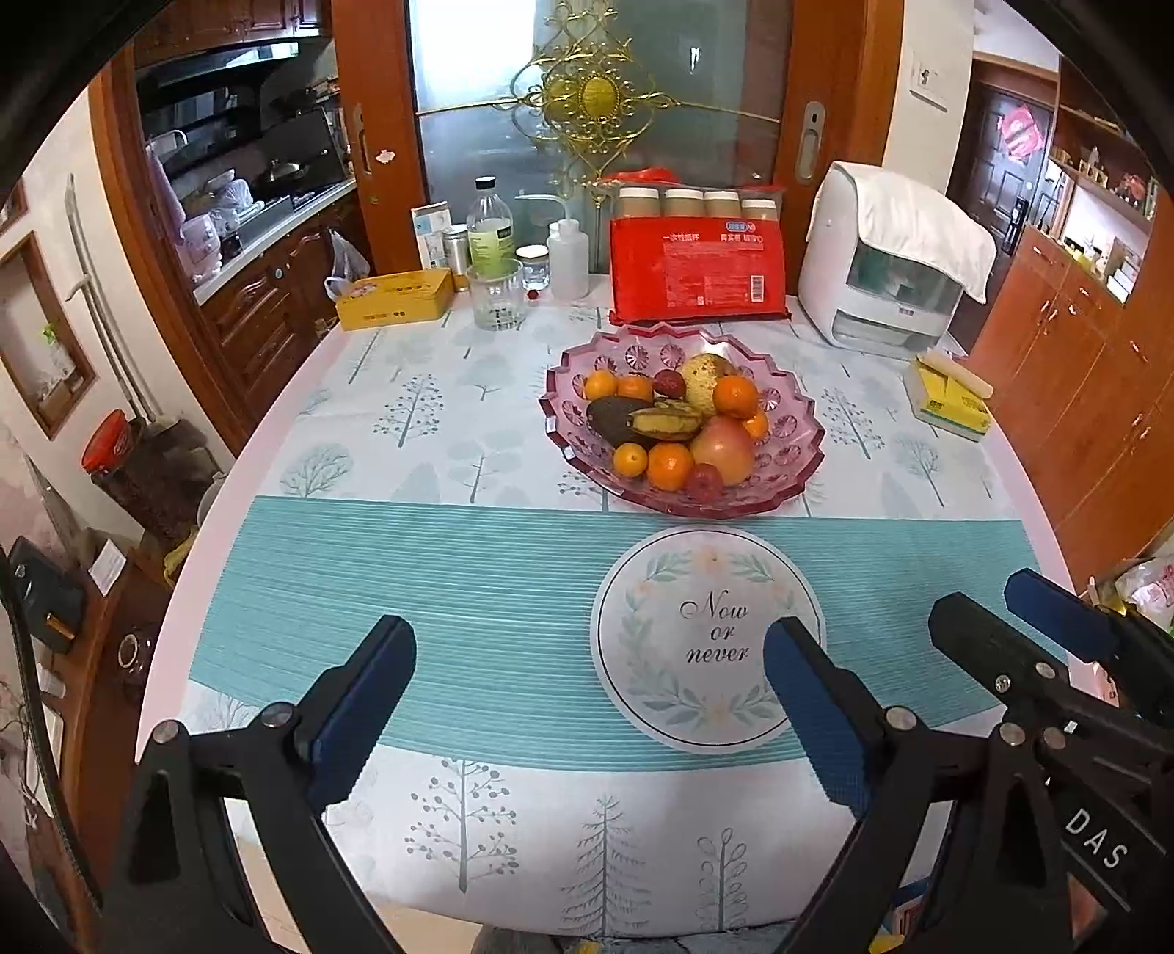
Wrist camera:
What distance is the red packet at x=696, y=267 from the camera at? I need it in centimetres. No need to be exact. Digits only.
56
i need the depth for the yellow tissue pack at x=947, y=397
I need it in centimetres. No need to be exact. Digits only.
48
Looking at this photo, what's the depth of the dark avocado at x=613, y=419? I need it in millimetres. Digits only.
423
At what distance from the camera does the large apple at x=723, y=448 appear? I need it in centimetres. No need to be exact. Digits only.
40
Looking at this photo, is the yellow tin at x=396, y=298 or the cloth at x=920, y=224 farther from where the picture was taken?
yellow tin
